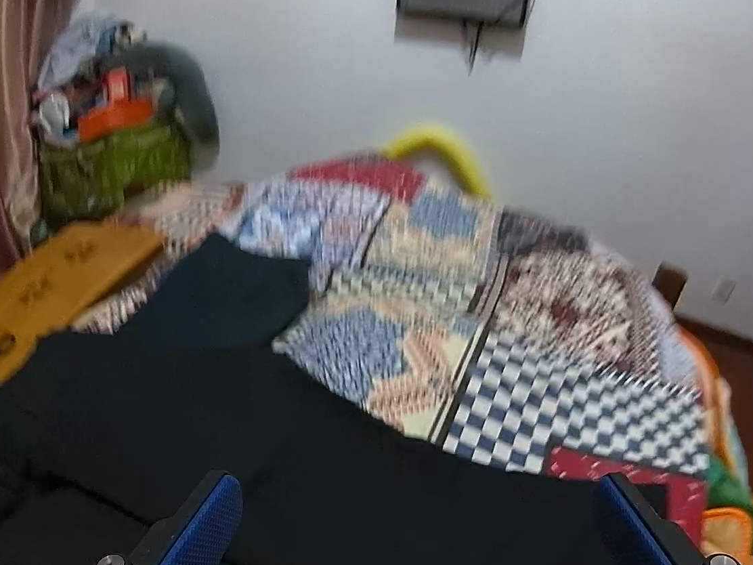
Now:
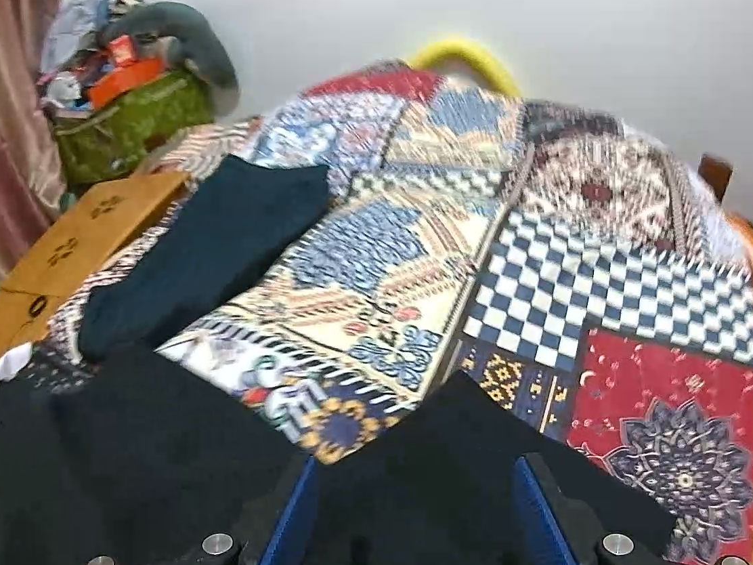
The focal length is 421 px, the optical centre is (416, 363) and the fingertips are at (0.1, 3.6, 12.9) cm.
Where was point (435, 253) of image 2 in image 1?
[418, 371]
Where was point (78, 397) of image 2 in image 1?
[51, 460]
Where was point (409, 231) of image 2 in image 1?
[395, 346]
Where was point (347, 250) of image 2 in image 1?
[336, 359]
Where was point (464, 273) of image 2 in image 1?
[444, 393]
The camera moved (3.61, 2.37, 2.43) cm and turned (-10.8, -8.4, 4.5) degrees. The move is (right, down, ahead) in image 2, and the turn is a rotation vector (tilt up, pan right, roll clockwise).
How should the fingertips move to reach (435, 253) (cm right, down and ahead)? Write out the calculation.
In image 1: (418, 371)
Lens distortion: small
Without the rotation = (418, 371) rotated by (10.8, 8.4, -4.5) degrees = (478, 288)
Parallax in x = 478 - 435 = 43 px
Pixels from centre = 478 - 416 = 62 px
Depth = (focal length * move right - pixels from centre * move ahead) / parallax = (421 * 3.61 - 62 * 2.43) / 43 = (1519.81 - 150.66) / 43 = 1369.15 / 43 = 31.8 cm
Right of the camera: about 1.4 cm
Down from the camera: about -8.5 cm
From the fingertips = (right, down, depth) - fingertips = (1.4, -8.5, 31.8) - (0.1, 3.6, 12.9) = (1.3, -12.1, 18.9) cm
If I closed now, would that point be between the fingertips? no
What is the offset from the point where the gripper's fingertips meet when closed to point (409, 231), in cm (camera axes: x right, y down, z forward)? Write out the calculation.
In image 1: (395, 346)
Lens distortion: small
Without the rotation = (395, 346) rotated by (10.8, 8.4, -4.5) degrees = (453, 264)
Parallax in x = 453 - 409 = 44 px
Pixels from centre = 453 - 416 = 37 px
Depth = (focal length * move right - pixels from centre * move ahead) / parallax = (421 * 3.61 - 37 * 2.43) / 44 = (1519.81 - 89.91) / 44 = 1429.9 / 44 = 32.5 cm
Right of the camera: about -0.6 cm
Down from the camera: about -10.5 cm
From the fingertips = (right, down, depth) - fingertips = (-0.6, -10.5, 32.5) - (0.1, 3.6, 12.9) = (-0.7, -14.1, 19.6) cm
If I closed now, would that point be between the fingertips? no
